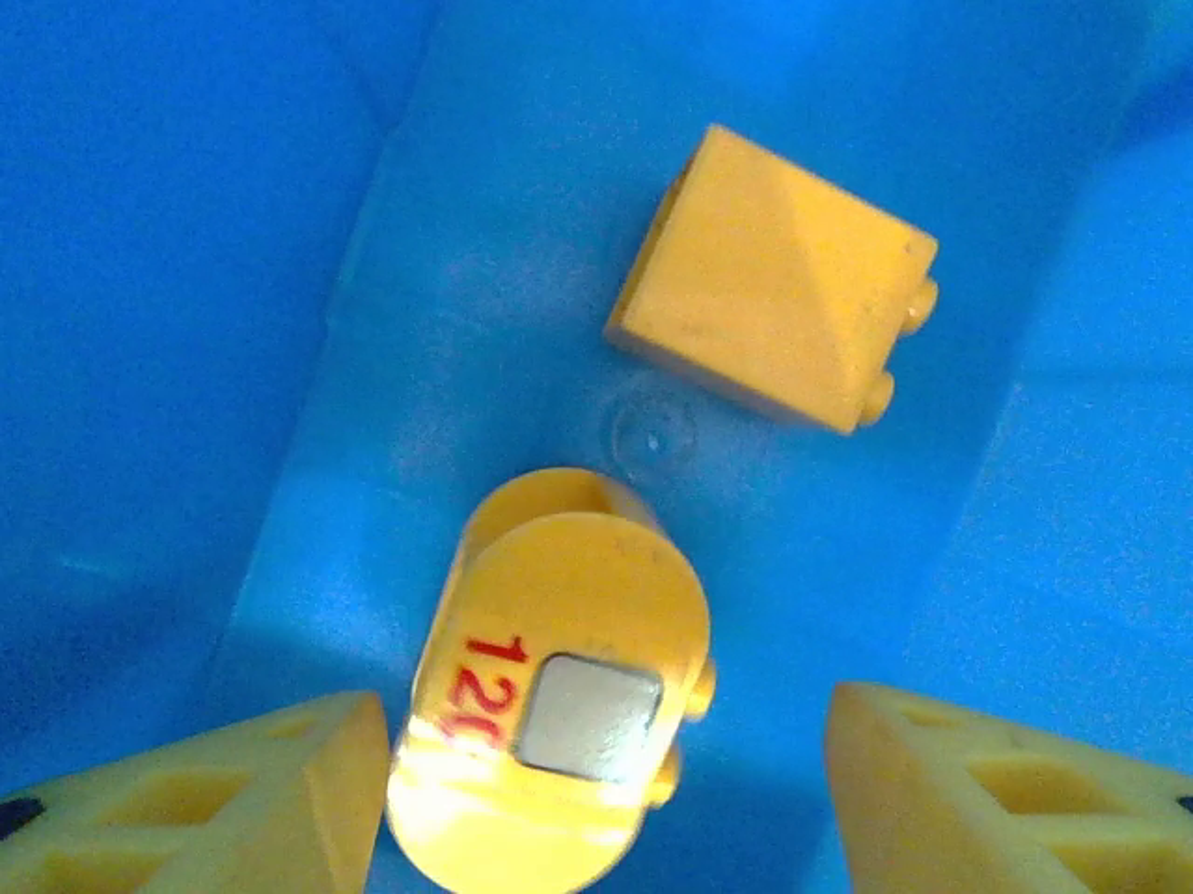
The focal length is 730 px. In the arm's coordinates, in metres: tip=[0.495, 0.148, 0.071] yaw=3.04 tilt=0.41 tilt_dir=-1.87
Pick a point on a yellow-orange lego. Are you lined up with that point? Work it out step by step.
Yellow-orange lego: pixel (565, 665)
Spot straight below the gripper: (599, 689)
Error right in the image ≈ -0.005 m
Error up in the image ≈ 0.004 m
Image right, in the arm's axes = (cos(yaw), sin(yaw)) = (cos(3.04), sin(3.04)) = (-0.995, 0.101)
Image up, in the arm's axes = (-sin(yaw), cos(yaw)) = (-0.101, -0.995)
Move = error right · image right + error up · image up = -0.005 · (-0.995, 0.101) + 0.004 · (-0.101, -0.995) = (0.005, -0.004) m
Target = tip + move = (0.495, 0.148) + (0.005, -0.004) = (0.500, 0.144) m
Distance to move = √(0.005² + (-0.004)²) = 0.006 m
Lined up (within 0.02 m)? 0.006 < 0.02, so yes
